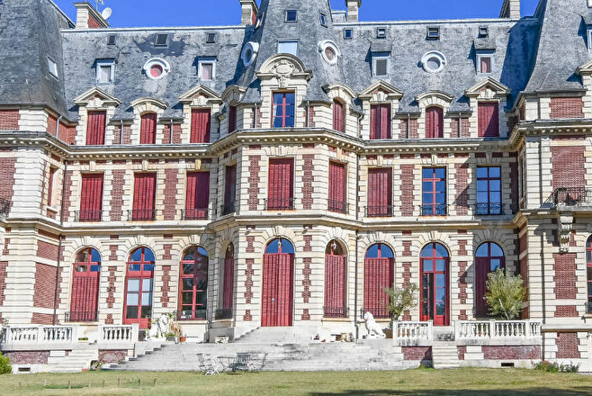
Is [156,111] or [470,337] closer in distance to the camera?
[470,337]

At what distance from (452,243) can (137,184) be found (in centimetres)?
1367

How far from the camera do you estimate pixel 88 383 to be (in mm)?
25121

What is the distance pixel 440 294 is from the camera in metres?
38.3

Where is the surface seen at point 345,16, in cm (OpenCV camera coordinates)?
(236, -872, 4366)

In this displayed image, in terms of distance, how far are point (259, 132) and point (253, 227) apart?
373 centimetres

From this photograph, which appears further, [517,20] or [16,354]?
[517,20]

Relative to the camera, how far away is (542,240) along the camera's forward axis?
34.8m

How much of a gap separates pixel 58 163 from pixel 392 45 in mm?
15728

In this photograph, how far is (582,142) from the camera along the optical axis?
35.0m

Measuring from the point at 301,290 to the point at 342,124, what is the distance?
7189 millimetres

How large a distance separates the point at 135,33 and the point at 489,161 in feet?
57.3

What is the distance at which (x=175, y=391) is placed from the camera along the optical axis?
69.5ft

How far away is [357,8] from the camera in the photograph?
43565 millimetres

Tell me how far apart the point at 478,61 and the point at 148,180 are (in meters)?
15.3

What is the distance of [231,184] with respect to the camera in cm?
3857

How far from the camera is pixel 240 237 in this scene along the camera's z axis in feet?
120

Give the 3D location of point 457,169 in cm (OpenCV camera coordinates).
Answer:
(675, -123, 3872)

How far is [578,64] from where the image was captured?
1426 inches

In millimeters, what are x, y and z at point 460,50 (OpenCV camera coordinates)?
(7339, -6593, 40818)
